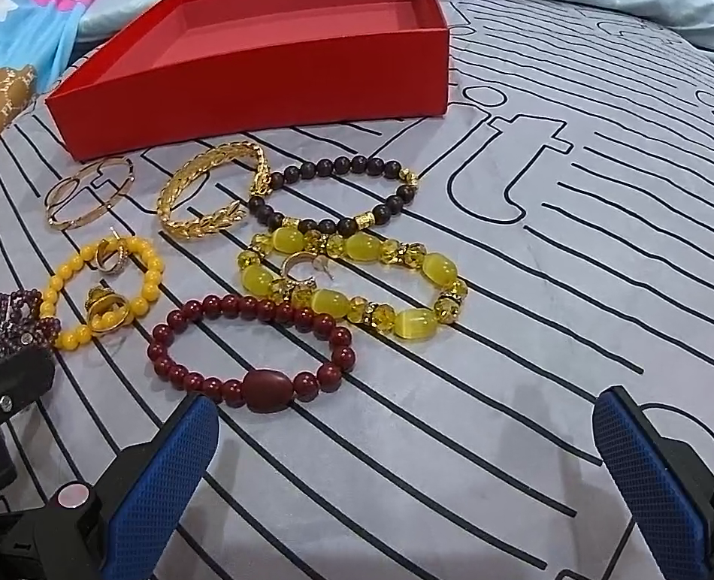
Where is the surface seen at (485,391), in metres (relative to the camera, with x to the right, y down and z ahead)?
(0.040, 0.032, 0.141)

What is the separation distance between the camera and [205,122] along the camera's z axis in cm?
24.1

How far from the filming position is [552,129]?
226 mm

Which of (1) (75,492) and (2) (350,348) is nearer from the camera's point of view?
(1) (75,492)

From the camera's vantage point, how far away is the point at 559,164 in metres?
0.206

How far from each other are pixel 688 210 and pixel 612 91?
117 millimetres

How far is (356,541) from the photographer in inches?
4.58

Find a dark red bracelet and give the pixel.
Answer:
(252,352)

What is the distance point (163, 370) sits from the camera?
15.4 cm

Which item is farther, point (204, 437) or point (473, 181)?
point (473, 181)

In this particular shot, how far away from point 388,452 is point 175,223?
138 mm

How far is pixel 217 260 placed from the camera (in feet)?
0.626

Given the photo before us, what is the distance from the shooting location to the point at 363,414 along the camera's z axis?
14.2cm

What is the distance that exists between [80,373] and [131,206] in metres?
0.098

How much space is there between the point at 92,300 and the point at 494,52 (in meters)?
0.298

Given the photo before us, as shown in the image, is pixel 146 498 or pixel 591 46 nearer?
pixel 146 498

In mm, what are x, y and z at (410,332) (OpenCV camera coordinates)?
(18, 14, 154)

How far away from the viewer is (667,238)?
6.66 inches

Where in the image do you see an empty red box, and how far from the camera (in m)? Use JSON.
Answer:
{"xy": [269, 61], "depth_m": 0.212}
